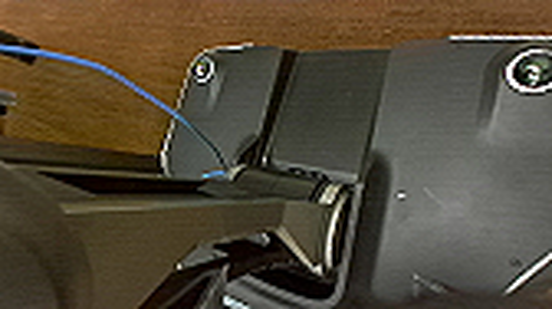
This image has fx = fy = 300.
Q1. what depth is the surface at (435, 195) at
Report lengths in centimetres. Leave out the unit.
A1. 38.8

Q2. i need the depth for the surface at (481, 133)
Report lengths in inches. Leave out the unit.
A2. 15.0

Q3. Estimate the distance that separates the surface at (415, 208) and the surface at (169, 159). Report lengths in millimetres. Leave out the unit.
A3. 476

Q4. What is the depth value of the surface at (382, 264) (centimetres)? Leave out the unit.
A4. 38.9

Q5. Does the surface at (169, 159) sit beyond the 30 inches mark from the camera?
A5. no

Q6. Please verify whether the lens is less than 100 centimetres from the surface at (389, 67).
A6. yes

